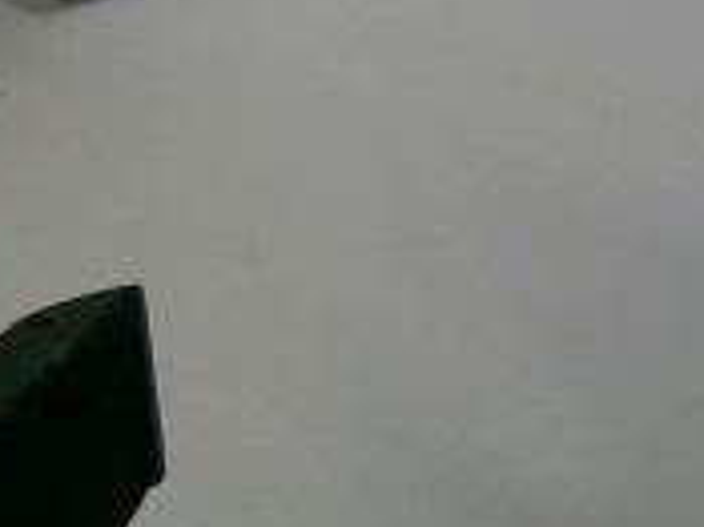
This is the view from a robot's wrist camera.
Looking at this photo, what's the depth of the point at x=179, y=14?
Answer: Its depth is about 26.3 centimetres.
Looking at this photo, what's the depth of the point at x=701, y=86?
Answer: Its depth is about 20.2 centimetres.
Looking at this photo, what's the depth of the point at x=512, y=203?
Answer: Its depth is about 18.9 centimetres.
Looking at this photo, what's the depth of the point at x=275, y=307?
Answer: Its depth is about 18.2 centimetres.
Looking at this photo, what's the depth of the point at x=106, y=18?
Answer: Its depth is about 26.9 centimetres.
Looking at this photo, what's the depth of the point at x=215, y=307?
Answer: Its depth is about 18.5 centimetres.
